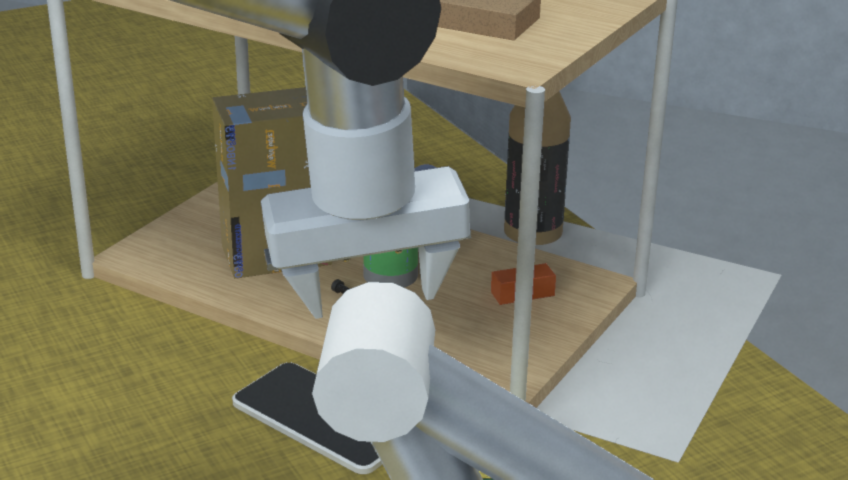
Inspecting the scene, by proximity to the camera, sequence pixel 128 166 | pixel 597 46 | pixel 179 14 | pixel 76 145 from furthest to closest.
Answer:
pixel 128 166 → pixel 76 145 → pixel 179 14 → pixel 597 46

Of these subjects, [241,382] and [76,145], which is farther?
[76,145]

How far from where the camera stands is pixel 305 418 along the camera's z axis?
3.695 feet

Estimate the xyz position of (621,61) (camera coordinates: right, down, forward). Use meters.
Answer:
(0.543, -0.491, 3.754)

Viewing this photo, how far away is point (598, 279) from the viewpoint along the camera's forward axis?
4.301ft

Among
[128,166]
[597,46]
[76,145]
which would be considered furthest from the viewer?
[128,166]

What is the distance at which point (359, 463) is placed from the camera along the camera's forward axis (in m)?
1.076

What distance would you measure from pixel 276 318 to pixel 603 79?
2.683 m

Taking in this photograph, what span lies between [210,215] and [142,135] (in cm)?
25.3

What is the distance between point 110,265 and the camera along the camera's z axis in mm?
1321

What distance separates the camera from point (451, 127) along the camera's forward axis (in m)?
1.648

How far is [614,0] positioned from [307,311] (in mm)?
392

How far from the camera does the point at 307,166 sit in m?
1.268

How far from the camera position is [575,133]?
3592 mm

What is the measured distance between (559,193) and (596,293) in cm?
13.7

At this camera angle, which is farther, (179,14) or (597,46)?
(179,14)

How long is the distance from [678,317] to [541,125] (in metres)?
0.368

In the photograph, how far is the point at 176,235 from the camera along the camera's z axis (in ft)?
4.509

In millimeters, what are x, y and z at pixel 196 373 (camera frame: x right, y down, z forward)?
(-199, 117, 1194)

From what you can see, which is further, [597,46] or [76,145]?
[76,145]

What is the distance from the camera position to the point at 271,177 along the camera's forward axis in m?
1.262

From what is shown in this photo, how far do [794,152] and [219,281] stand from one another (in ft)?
8.217

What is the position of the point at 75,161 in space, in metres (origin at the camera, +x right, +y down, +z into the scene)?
(-0.323, -0.073, 1.268)
